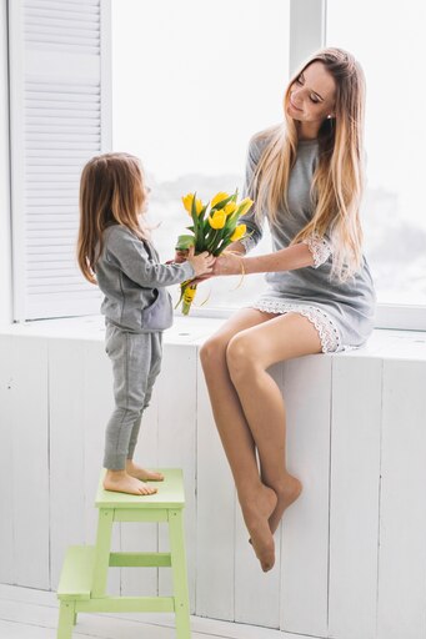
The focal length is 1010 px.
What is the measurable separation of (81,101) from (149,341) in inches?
37.4

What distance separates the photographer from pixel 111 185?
2211mm

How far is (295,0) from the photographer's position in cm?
268

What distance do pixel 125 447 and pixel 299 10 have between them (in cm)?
125

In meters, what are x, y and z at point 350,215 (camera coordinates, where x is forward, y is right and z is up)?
(2.34, 0.32, 0.24)

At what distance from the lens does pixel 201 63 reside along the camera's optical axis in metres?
2.89

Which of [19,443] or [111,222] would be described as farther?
[19,443]

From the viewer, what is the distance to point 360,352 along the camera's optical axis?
238 cm

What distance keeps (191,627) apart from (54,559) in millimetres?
444

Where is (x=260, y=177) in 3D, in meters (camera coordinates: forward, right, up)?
(2.50, 0.12, 0.35)

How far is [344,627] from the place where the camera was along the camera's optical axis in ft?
7.96

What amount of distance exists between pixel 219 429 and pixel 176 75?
114 centimetres

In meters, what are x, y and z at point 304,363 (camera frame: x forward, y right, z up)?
(2.38, 0.21, -0.10)

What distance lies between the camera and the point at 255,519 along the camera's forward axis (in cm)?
232

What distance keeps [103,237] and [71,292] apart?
0.78 metres

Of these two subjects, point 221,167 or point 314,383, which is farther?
point 221,167

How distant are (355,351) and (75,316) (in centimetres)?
95

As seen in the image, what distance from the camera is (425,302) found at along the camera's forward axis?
8.97ft

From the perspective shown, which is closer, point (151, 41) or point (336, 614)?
point (336, 614)

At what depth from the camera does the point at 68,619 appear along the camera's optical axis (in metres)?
2.24

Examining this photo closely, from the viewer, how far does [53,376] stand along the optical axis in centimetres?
266
